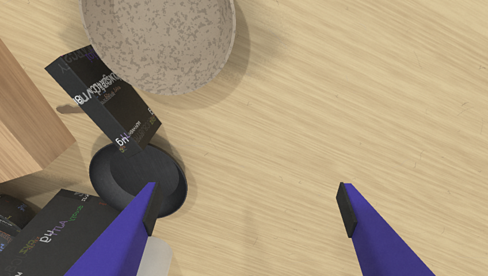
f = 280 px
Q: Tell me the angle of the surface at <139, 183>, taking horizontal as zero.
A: 0 deg
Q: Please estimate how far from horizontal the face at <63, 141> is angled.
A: 90 deg
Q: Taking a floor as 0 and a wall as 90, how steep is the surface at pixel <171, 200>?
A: 45 deg
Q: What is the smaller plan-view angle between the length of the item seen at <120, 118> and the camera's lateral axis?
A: 59 deg
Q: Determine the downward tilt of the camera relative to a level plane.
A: 60 deg
